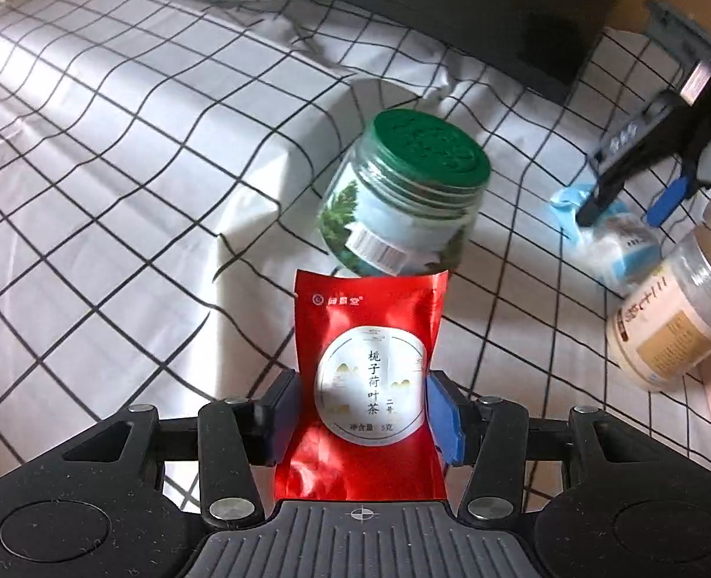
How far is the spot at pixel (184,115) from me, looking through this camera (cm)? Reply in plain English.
The spot at pixel (184,115) is at a depth of 24.2 centimetres.
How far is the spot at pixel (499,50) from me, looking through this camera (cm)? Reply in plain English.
The spot at pixel (499,50) is at a depth of 29.7 centimetres.
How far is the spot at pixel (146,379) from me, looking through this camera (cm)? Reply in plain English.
The spot at pixel (146,379) is at a depth of 16.4 centimetres.
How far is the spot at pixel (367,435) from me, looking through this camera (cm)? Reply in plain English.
The spot at pixel (367,435) is at a depth of 13.4 centimetres.
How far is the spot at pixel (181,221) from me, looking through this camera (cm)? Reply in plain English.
The spot at pixel (181,221) is at a depth of 21.9 centimetres.
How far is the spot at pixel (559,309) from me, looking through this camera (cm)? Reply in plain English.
The spot at pixel (559,309) is at a depth of 27.4 centimetres.
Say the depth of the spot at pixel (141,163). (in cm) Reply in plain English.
The camera sees the spot at pixel (141,163) at a depth of 23.0 centimetres.
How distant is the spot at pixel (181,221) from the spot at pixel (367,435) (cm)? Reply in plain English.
A string stretched from the spot at pixel (367,435) to the spot at pixel (181,221) would measure 15.3 centimetres.
